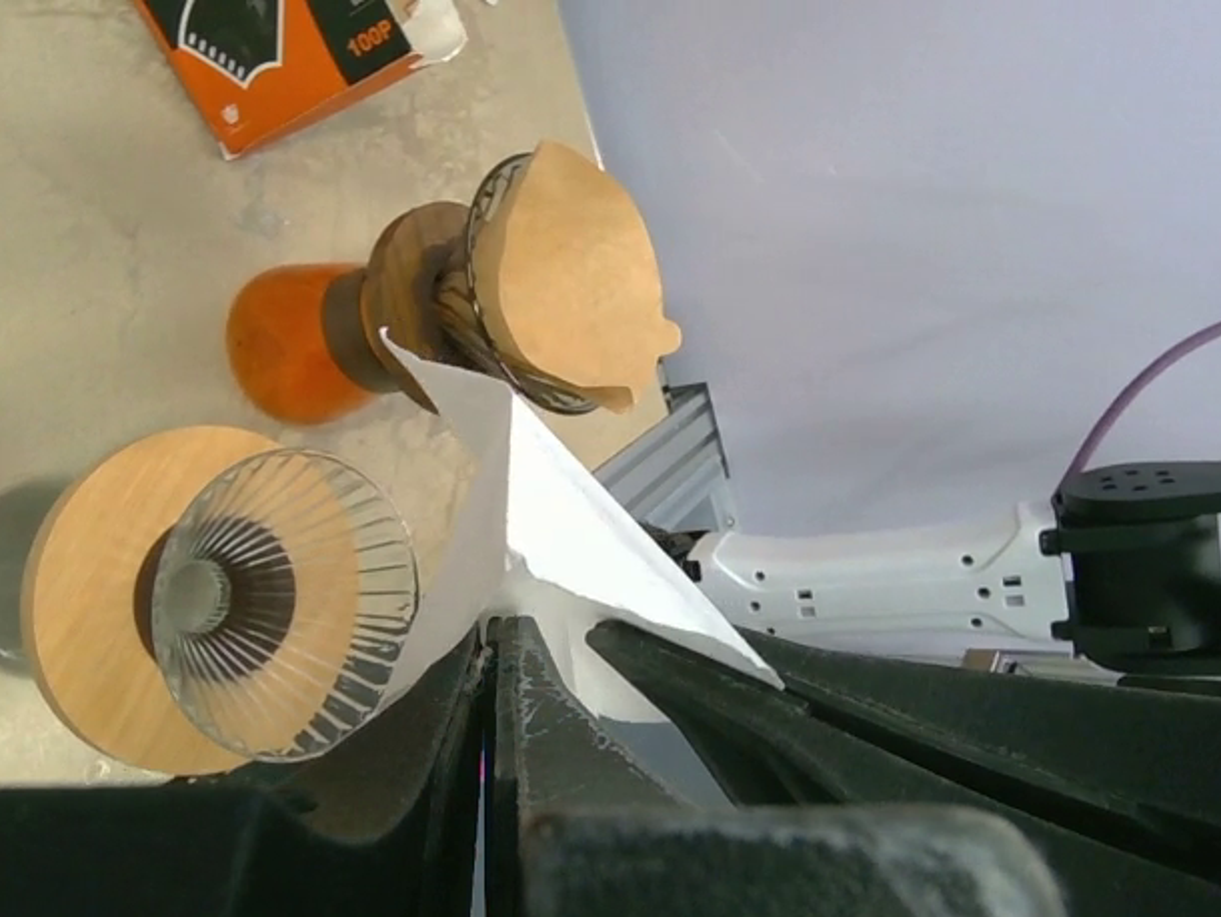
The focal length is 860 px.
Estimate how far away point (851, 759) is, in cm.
14.5
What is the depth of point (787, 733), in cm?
15.0
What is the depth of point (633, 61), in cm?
73.3
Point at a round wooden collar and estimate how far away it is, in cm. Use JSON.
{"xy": [113, 515], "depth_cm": 27.2}
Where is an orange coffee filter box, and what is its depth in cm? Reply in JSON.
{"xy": [277, 61], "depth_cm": 41.6}
